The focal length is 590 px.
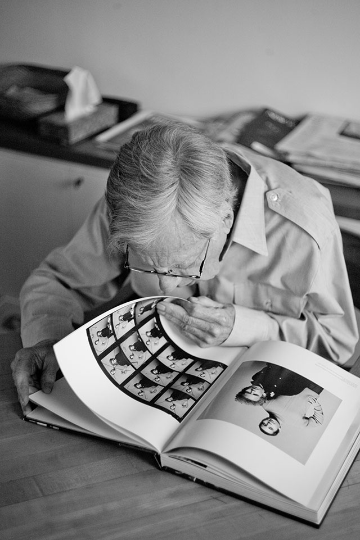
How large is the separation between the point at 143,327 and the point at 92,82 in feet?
4.59

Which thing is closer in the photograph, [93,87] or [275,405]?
[275,405]

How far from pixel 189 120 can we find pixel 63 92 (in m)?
0.47

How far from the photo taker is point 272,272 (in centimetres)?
127

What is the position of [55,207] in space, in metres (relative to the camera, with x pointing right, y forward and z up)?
(-0.44, 2.10, 0.22)

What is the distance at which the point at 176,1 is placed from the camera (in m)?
2.07

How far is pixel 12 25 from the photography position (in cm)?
232

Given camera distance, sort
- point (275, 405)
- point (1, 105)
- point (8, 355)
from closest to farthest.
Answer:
1. point (275, 405)
2. point (8, 355)
3. point (1, 105)

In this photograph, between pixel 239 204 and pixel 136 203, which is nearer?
pixel 136 203

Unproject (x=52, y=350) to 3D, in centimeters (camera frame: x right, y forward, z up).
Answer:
(-24, 111, -15)

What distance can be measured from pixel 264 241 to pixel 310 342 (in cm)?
23

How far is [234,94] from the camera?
84.9 inches

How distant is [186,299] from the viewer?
3.78 ft

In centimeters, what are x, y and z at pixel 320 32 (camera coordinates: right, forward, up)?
(47, 196, 79)

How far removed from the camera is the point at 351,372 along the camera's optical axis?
108 centimetres

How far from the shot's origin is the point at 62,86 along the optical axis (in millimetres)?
2176

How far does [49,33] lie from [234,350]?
5.56 feet

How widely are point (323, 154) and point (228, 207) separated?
0.77 meters

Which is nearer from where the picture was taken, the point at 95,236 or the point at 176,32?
the point at 95,236

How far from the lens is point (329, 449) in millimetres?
877

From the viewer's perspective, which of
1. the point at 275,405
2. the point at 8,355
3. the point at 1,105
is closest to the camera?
the point at 275,405

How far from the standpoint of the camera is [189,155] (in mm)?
1025

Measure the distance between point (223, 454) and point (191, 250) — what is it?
0.39 meters
